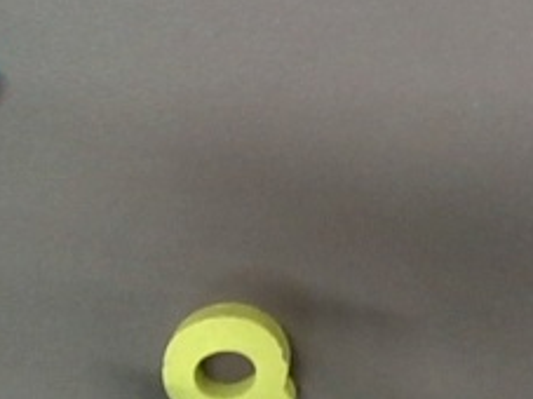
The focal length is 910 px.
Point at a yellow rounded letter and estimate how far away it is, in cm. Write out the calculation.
Position in the image: (231, 376)
Opposite edges: (163, 377), (293, 361)
Size in the image = sqrt((293 - 163)^2 + (377 - 361)^2) = 131 px
True size ≈ 2.6 cm
Distance = focal length * true size / size in the image = 910 * 2.6 / 131 = 18.1 cm
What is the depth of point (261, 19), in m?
0.17
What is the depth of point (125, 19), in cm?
17.3
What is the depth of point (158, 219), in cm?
18.0
